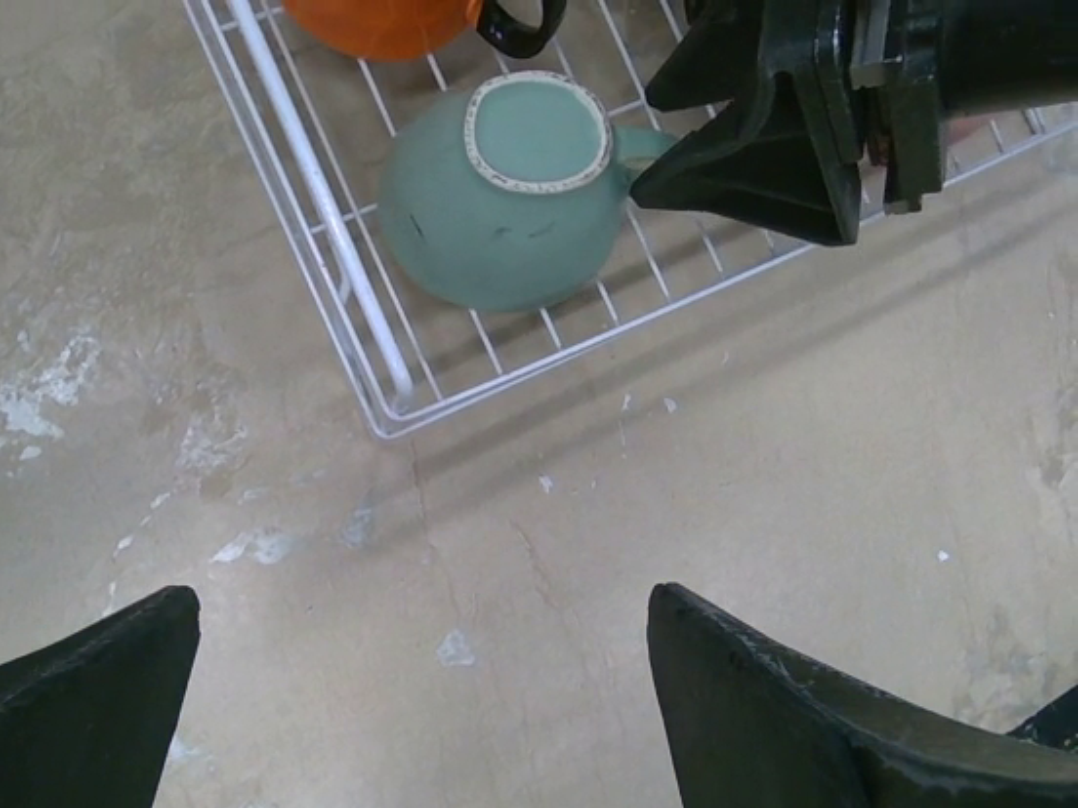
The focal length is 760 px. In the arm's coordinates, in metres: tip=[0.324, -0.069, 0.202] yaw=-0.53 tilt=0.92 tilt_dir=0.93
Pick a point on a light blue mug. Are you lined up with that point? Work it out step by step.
Light blue mug: pixel (502, 186)
Going straight down, the gripper lands at: (378, 565)
Error right in the picture ≈ 0.034 m
Error up in the picture ≈ 0.126 m
Picture right, in the arm's axes = (cos(yaw), sin(yaw)) = (cos(-0.53), sin(-0.53)) = (0.863, -0.506)
Picture up, in the arm's axes = (-sin(yaw), cos(yaw)) = (0.506, 0.863)
Move = error right × picture right + error up × picture up = 0.034 × (0.863, -0.506) + 0.126 × (0.506, 0.863) = (0.093, 0.092) m
Target = tip + move = (0.324, -0.069) + (0.093, 0.092) = (0.417, 0.023) m
Distance to move = √(0.093² + 0.092²) = 0.131 m
Lined up (within 0.02 m)? 0.131 ≥ 0.02, so no
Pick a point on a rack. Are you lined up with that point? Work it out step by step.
Rack: pixel (317, 112)
Going straight down, the gripper lands at: (378, 565)
Error right in the picture ≈ -0.031 m
Error up in the picture ≈ 0.201 m
Picture right, in the arm's axes = (cos(yaw), sin(yaw)) = (cos(-0.53), sin(-0.53)) = (0.863, -0.506)
Picture up, in the arm's axes = (-sin(yaw), cos(yaw)) = (0.506, 0.863)
Move = error right × picture right + error up × picture up = -0.031 × (0.863, -0.506) + 0.201 × (0.506, 0.863) = (0.075, 0.189) m
Target = tip + move = (0.324, -0.069) + (0.075, 0.189) = (0.399, 0.120) m
Distance to move = √(0.075² + 0.189²) = 0.203 m
Lined up (within 0.02 m)? 0.203 ≥ 0.02, so no
